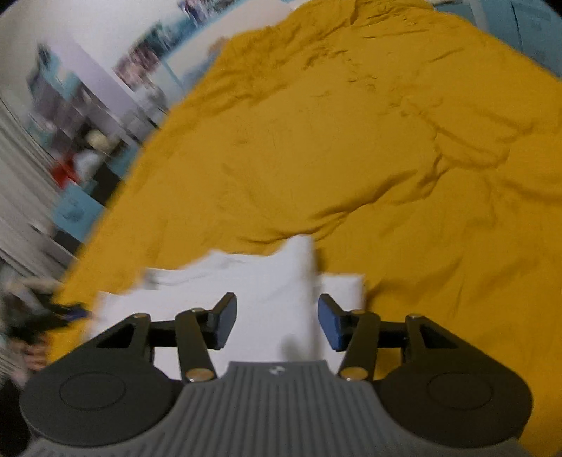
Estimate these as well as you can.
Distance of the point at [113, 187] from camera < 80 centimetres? no
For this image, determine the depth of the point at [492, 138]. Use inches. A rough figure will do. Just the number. 7
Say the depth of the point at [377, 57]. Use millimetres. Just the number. 453
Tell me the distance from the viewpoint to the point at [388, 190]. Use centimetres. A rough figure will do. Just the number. 24
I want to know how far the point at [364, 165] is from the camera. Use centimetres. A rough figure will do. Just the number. 28
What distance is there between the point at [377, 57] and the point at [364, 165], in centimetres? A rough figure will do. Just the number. 39
